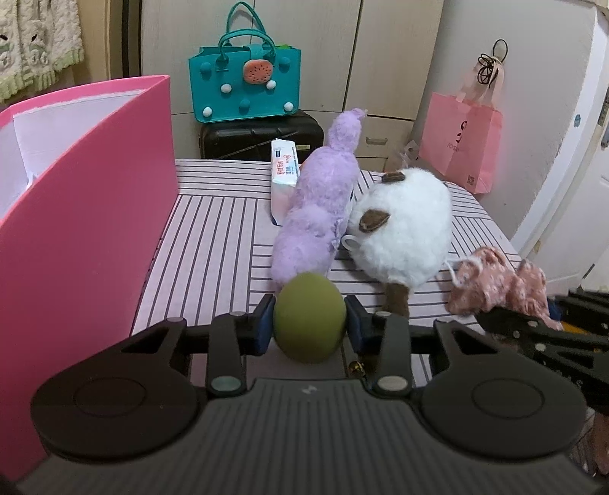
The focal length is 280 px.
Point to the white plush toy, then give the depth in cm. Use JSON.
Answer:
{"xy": [404, 232], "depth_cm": 16.4}

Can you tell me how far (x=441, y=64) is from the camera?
885 millimetres

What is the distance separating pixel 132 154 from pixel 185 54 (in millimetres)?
798

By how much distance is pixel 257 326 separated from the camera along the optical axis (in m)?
0.103

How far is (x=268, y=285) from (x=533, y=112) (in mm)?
812

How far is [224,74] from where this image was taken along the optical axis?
0.630 meters

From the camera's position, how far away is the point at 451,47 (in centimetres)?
80.8

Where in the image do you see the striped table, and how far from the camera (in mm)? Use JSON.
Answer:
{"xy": [213, 244], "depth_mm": 205}

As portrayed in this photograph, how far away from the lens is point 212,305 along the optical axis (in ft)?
0.544

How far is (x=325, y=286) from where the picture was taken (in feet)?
0.427

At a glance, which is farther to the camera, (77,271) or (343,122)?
(343,122)

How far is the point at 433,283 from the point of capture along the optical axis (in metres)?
0.205

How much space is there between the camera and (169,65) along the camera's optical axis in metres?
0.695

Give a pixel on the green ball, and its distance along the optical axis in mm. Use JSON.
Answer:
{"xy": [309, 318], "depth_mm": 123}

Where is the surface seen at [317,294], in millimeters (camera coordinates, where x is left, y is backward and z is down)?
(-5, -127, 27)

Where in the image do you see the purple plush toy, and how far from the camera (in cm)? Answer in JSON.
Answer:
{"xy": [320, 206], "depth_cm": 16.1}

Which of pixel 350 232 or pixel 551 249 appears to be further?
pixel 551 249

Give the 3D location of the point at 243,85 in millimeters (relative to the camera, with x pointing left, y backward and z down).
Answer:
(169, -668, -395)

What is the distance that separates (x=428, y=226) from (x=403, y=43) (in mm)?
1014

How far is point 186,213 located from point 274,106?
0.617 metres
